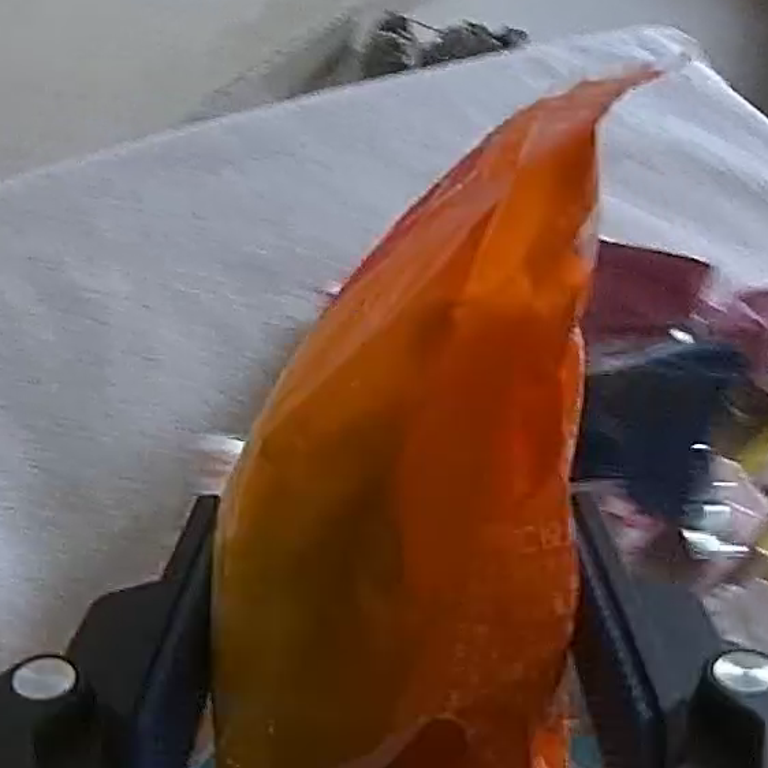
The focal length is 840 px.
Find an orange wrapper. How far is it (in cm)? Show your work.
Location: (420, 487)
Edge pixels: (235, 466), (570, 507)
Size in pixels = sqrt((570 - 235)^2 + (507 - 466)^2) = 337 px
True size ≈ 3.7 cm
Depth = focal length * true size / size in pixels = 840 * 3.7 / 337 = 9.2 cm
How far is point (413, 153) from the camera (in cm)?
40.8
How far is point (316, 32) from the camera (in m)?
1.158
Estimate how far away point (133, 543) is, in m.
0.248
